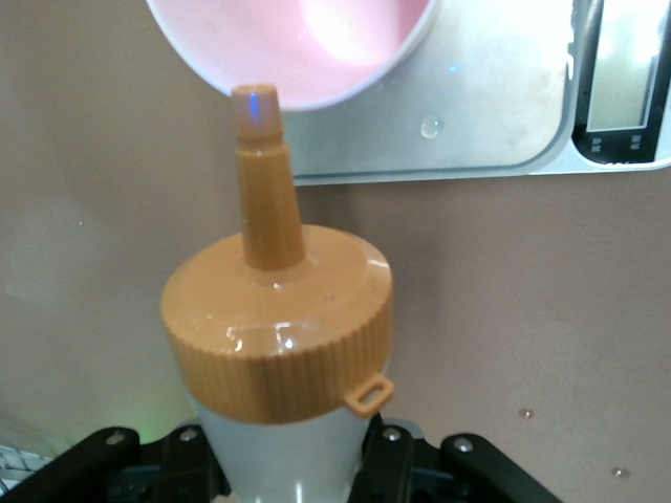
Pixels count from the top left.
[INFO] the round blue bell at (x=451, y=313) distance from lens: not found
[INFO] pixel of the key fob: not visible
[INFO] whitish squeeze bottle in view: yep
